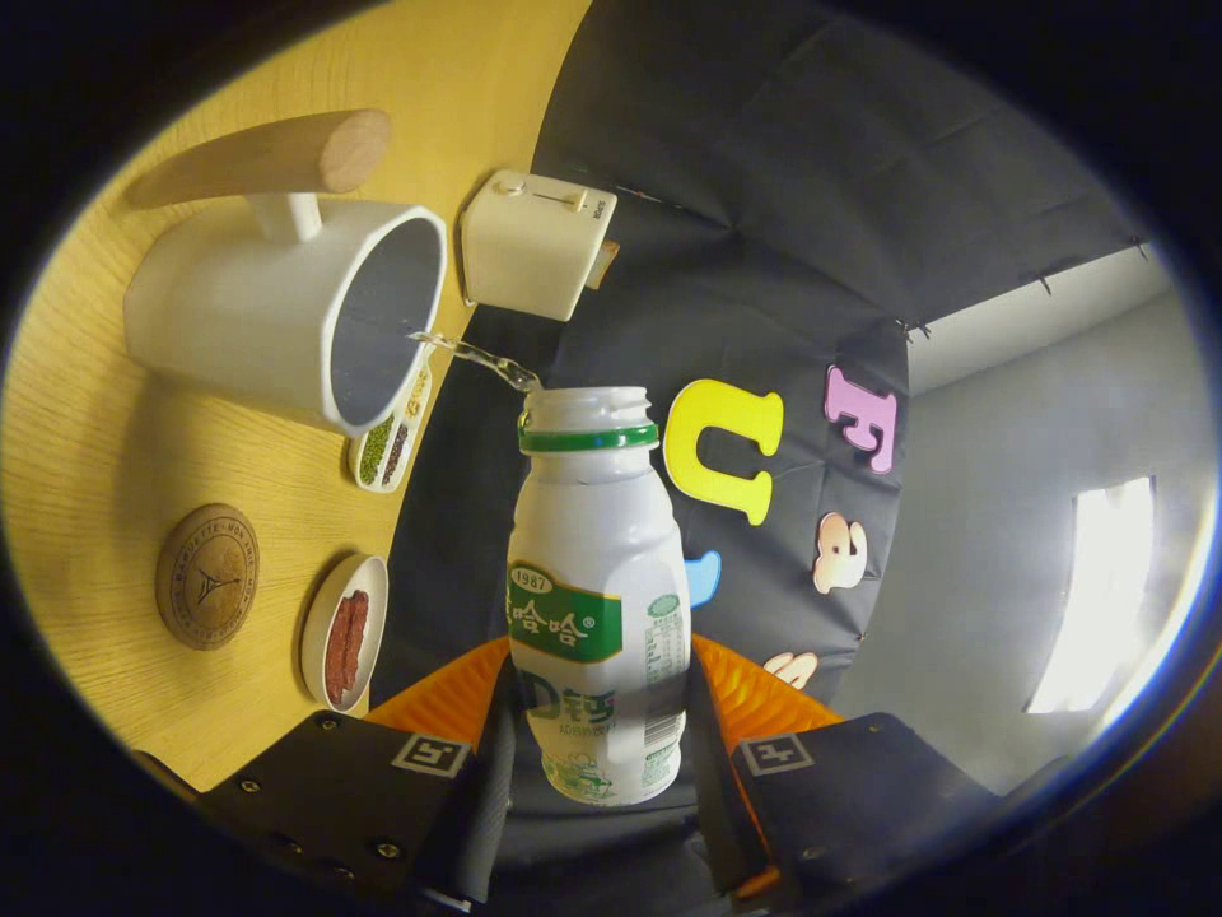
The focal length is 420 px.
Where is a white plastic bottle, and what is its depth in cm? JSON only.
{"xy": [596, 596], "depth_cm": 9.3}
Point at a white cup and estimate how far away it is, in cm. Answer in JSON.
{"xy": [285, 288], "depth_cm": 6.8}
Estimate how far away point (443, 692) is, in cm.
9.5
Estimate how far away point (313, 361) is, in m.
0.077
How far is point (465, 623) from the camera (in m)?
0.735
